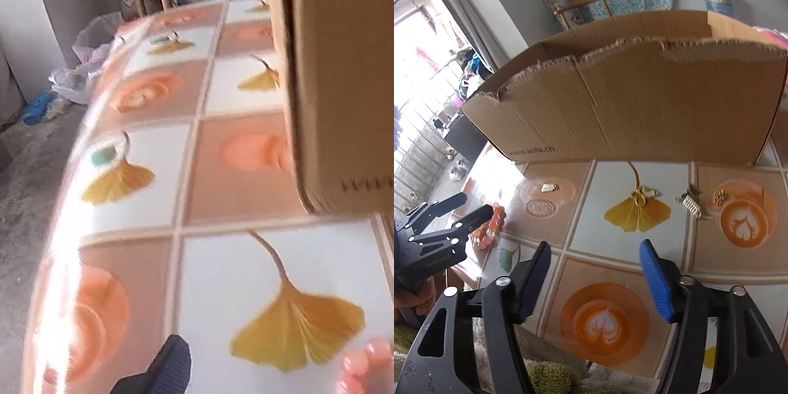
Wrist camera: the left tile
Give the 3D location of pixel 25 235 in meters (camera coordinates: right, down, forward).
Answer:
(-0.490, 0.088, 0.976)

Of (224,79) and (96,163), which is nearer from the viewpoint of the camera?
(96,163)

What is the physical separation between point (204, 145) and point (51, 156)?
1116 mm

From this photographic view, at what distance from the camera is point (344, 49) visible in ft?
0.352

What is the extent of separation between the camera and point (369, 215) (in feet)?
0.534

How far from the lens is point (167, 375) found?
0.311ft

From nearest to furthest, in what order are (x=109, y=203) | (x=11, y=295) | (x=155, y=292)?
(x=155, y=292) < (x=109, y=203) < (x=11, y=295)

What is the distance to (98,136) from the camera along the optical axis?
276 millimetres

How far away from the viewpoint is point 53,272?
0.192 meters

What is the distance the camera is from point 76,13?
4.856 feet

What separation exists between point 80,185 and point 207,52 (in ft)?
0.588

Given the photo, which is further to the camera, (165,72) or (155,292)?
(165,72)

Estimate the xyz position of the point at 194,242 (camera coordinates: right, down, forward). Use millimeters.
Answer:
(-2, 21, 177)

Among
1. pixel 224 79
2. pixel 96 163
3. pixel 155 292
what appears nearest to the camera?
pixel 155 292

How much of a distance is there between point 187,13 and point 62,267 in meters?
0.382

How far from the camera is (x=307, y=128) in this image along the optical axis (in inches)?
5.27

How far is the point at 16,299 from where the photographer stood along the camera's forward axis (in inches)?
32.52

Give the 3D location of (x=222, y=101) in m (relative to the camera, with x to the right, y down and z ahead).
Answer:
(0.016, -0.068, 0.262)

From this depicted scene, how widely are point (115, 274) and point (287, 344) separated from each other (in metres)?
0.088

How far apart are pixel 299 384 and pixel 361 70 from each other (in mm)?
112

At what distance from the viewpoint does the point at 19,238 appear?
97.2cm

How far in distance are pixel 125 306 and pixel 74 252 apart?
5.2cm
